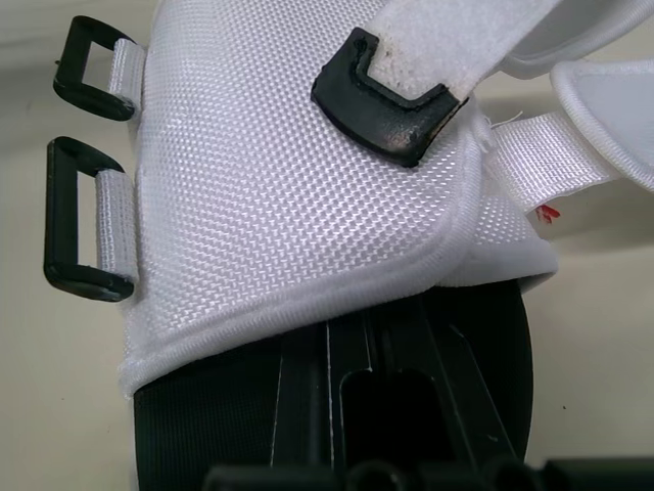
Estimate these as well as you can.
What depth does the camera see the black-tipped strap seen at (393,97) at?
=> 7.5 cm
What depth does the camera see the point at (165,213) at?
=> 8.8 cm
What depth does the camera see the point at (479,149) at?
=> 7.7 cm
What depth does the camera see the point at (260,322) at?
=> 6.8 cm
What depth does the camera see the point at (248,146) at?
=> 8.0 cm
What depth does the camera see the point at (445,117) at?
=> 7.4 cm
